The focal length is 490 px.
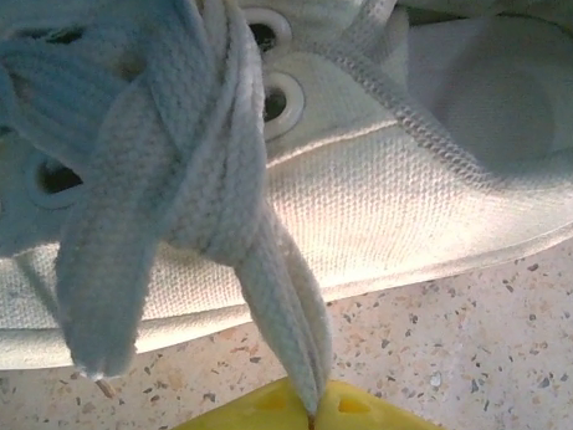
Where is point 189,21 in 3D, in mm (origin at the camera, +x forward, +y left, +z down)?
(74, 14, -29)

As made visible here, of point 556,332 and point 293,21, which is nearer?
point 293,21

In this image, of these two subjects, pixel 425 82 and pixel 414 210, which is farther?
pixel 425 82

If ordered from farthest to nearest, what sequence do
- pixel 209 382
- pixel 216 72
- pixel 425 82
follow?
pixel 209 382, pixel 425 82, pixel 216 72

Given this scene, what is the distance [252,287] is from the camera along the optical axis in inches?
2.86

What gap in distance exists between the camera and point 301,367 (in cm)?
7.3

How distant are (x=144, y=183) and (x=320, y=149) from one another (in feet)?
0.091

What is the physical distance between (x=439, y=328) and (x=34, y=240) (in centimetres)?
12.0

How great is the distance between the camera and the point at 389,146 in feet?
0.259

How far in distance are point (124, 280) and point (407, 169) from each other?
4.8 centimetres

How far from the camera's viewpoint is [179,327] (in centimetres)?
11.0

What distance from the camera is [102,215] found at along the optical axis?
72 millimetres

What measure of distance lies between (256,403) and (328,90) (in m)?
0.052

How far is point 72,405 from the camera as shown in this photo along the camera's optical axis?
140 millimetres

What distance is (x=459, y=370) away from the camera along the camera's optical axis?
0.154 meters

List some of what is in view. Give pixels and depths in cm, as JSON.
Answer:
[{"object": "sneaker", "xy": [430, 195], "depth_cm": 8.3}]

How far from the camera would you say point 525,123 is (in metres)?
0.106

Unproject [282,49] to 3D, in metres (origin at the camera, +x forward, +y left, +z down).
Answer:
(0.082, 0.001, -0.028)
